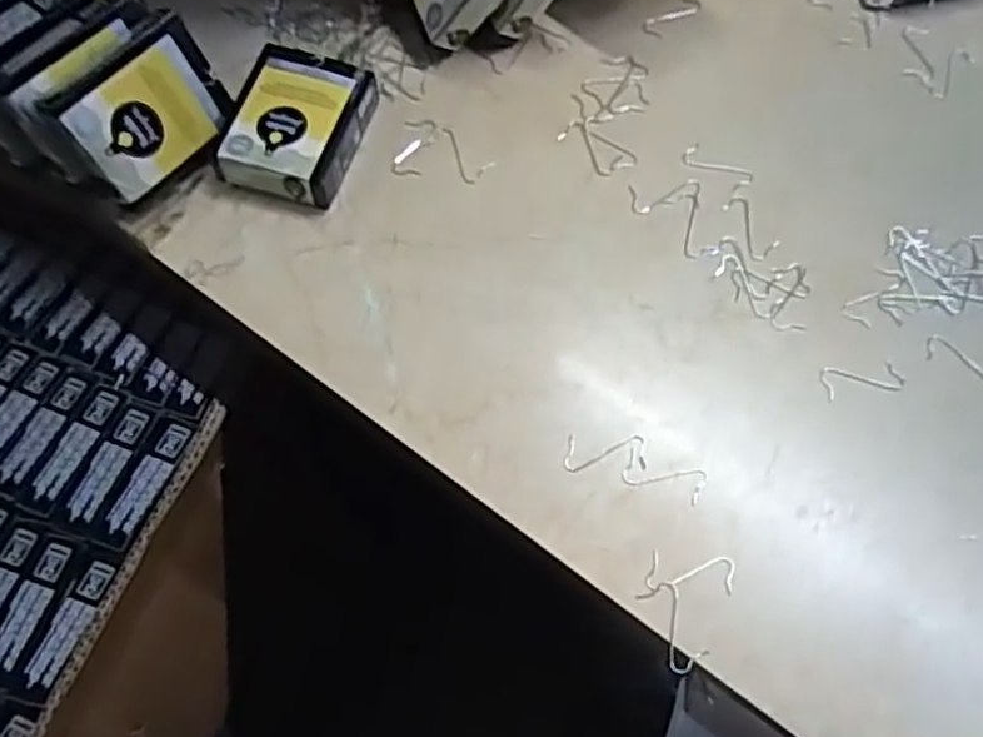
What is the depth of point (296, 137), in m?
0.39
